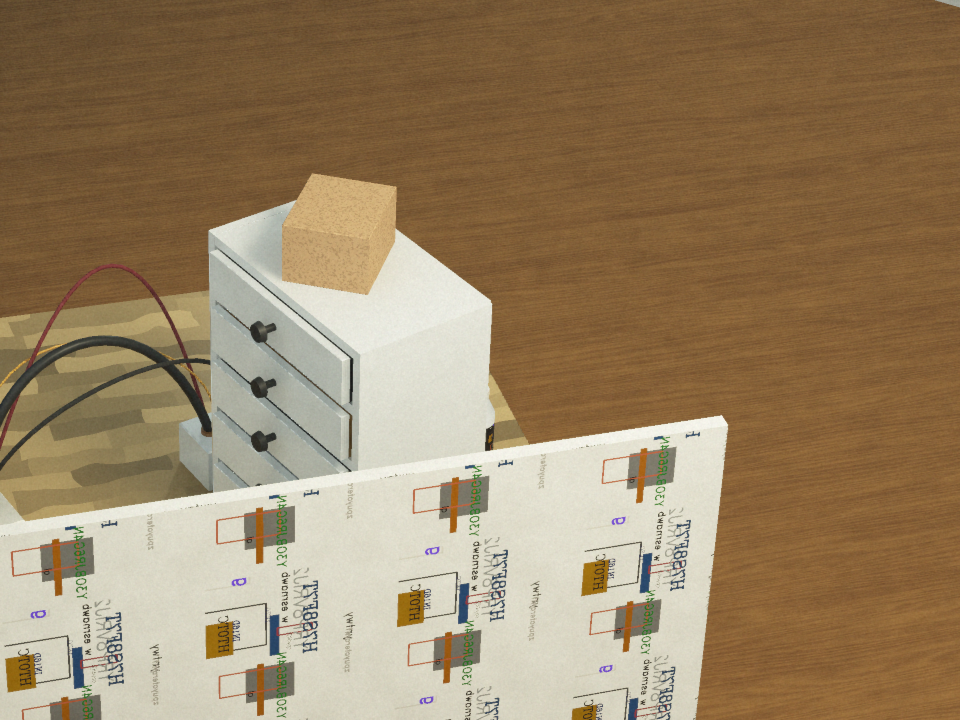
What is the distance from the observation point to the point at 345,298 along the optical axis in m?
3.458

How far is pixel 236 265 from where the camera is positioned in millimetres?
3540

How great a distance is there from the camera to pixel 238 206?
5.941m

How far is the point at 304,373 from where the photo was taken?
3463 mm

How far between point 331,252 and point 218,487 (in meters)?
0.473

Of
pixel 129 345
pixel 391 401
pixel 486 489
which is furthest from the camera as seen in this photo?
pixel 129 345

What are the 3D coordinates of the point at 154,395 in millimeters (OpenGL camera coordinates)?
(-466, -51, -4019)

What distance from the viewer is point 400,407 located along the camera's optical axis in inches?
135.75

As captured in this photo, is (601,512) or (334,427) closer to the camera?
(601,512)

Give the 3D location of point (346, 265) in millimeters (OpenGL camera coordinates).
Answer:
(-164, 116, -3448)

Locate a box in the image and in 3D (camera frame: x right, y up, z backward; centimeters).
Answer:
(339,234), at (-17.1, 15.3, -342.6)

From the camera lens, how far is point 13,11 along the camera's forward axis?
662.3cm

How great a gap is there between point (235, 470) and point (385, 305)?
1.288 feet

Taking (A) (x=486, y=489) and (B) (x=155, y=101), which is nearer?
(A) (x=486, y=489)

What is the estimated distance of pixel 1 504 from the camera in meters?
3.677

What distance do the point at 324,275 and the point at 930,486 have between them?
2063 millimetres

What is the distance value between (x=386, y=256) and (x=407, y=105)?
2.829 m

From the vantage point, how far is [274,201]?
5963mm
